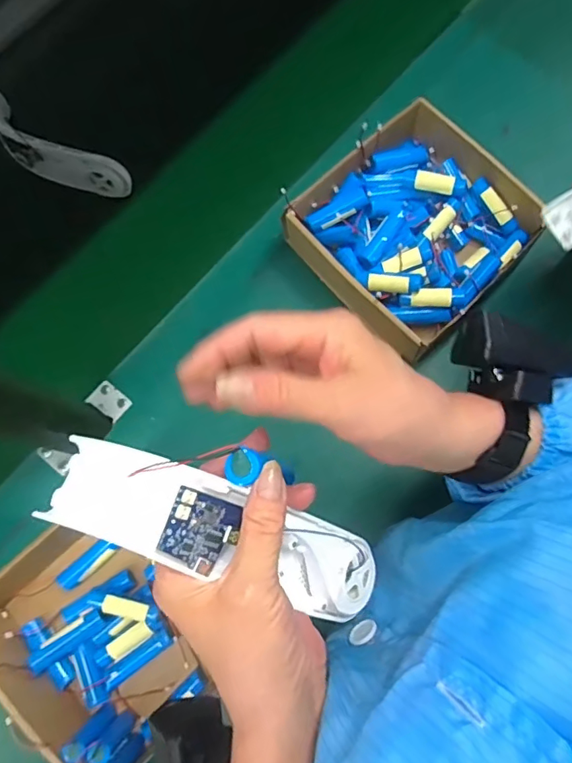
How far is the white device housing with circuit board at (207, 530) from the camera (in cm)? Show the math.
Endpoints: (65, 471), (374, 588)
Real size: about 17.3 cm
Apparent size = sqrt((374 - 65)^2 + (588 - 471)^2) = 330 px
Focal length: about 510 px
Distance from the camera = focal length * real size / apparent size = 510 * 17.3 / 330 = 26.7 cm
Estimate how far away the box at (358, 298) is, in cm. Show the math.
Endpoints: (485, 148), (342, 305)
Real size: about 21.3 cm
Apparent size = sqrt((485 - 342)^2 + (305 - 148)^2) = 212 px
Distance from the camera = focal length * real size / apparent size = 510 * 21.3 / 212 = 51.2 cm
